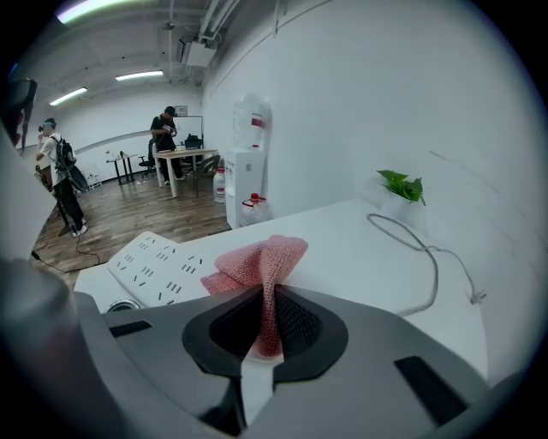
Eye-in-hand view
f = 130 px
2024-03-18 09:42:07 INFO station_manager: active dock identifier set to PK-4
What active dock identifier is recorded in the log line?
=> The active dock identifier recorded is PK-4.
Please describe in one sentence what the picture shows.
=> A gripper holds a pink cloth above a white table bearing a power strip and a cable, while people stand in the background of a room with a wooden floor.
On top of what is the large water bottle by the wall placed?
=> On a white water dispenser
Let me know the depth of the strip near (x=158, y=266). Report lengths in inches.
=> 4.6 inches
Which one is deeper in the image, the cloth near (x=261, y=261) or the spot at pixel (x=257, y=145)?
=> the spot at pixel (x=257, y=145)
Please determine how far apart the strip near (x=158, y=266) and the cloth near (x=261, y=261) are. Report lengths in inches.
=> 4.7 inches
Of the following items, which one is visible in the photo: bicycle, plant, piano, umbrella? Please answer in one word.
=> Plant
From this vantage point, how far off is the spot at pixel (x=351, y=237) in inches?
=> 10.8 inches
